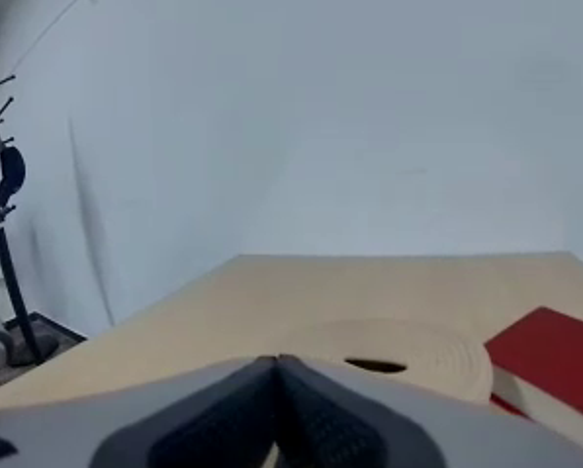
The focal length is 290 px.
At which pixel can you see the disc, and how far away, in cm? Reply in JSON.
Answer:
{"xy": [394, 353], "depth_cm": 29.8}

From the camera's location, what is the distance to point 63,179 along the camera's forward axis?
1.480 m

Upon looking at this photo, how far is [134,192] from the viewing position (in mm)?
1220

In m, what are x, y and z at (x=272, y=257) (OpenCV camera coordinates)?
(-0.061, 0.078, 0.973)

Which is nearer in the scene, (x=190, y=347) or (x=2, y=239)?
(x=190, y=347)

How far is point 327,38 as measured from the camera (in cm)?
74.0

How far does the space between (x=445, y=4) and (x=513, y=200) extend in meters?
0.536

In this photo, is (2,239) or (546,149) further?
(2,239)

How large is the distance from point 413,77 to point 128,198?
49.06 inches

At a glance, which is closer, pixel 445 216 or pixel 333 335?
pixel 333 335

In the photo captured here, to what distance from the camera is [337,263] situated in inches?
32.87

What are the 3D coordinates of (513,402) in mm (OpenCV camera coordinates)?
(253, 194, 273)

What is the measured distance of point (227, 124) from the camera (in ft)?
3.080

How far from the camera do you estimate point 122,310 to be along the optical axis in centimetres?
151.2

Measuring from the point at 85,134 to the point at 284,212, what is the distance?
120.6 centimetres

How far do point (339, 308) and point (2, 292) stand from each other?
3.176 m

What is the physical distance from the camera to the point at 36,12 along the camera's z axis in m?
1.323

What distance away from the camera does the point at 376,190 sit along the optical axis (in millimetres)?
806
